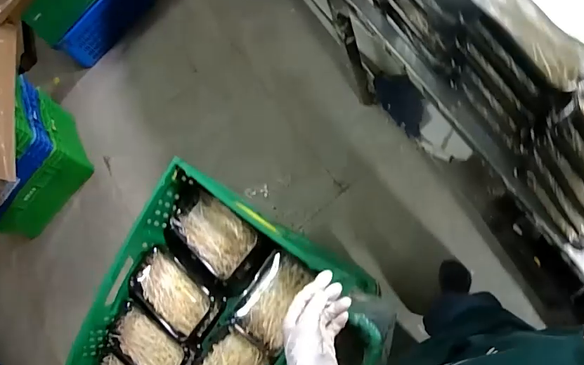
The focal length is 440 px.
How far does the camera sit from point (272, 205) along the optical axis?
164.7cm

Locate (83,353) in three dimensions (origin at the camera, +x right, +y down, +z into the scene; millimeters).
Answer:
(-511, 390, 871)

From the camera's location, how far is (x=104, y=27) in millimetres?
1950

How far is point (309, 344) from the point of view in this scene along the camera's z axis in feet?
1.55

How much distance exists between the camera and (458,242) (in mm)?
1375

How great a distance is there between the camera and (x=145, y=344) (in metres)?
0.85

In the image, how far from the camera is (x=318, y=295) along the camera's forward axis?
52.3 cm

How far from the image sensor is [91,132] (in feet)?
6.78

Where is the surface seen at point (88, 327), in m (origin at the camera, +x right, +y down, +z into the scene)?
(-0.468, 0.315, 0.843)

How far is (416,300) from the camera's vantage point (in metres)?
1.38

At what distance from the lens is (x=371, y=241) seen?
149.5 centimetres

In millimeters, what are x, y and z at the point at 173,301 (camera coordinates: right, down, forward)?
(-258, 243, 862)
